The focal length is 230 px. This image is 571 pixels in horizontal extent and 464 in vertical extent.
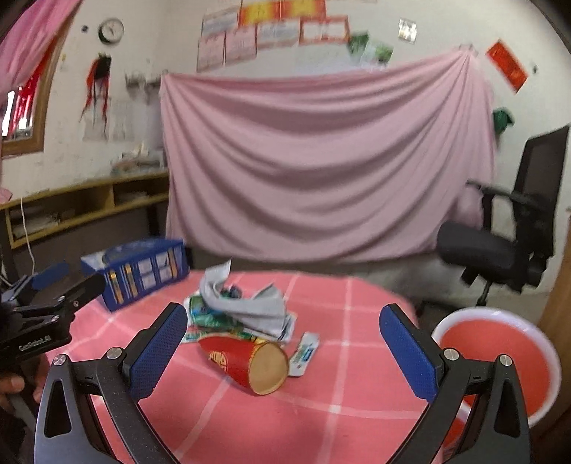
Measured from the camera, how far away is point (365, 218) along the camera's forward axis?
1.060m

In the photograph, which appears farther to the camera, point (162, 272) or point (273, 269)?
point (273, 269)

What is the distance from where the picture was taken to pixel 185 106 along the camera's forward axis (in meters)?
1.079

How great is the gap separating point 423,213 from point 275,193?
75.1 centimetres

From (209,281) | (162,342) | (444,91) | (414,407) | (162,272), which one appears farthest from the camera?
(444,91)

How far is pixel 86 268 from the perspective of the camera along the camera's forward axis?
0.288 metres

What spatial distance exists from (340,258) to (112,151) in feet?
4.768

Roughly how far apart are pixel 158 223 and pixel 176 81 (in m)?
0.952

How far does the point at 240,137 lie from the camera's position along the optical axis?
1.084 m

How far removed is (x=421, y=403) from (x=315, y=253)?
3.263 feet

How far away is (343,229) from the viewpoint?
108.9cm

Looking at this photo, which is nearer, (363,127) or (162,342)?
(162,342)

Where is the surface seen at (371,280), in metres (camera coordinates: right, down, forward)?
(0.478, 0.267, 1.196)

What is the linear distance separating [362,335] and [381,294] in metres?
0.135

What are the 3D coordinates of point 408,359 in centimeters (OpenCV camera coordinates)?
(5.0, 5.0, 7.1)

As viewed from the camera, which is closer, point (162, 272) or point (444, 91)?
point (162, 272)

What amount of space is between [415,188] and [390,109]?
1.336 ft

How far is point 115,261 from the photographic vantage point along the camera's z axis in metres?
0.290

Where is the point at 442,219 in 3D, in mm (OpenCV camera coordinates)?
(788, -69, 956)

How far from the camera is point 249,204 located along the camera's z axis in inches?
45.31

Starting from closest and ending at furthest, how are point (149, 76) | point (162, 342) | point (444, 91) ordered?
point (162, 342) → point (444, 91) → point (149, 76)

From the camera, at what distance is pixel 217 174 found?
44.91 inches

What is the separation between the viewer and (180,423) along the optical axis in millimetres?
129
